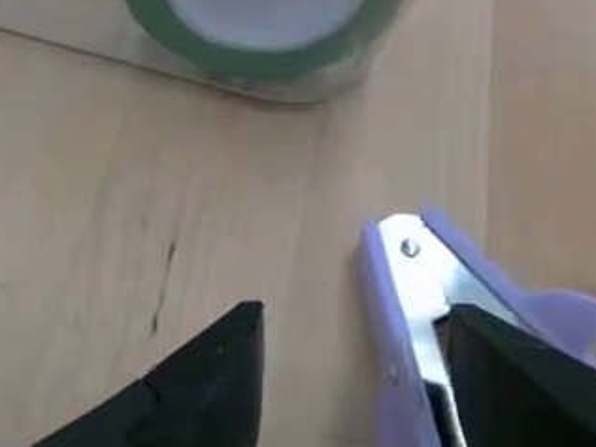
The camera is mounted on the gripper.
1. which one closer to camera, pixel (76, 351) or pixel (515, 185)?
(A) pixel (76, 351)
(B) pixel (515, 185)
A
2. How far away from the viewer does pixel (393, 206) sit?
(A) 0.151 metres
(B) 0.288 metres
A
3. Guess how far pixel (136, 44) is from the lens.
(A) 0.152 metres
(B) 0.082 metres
A
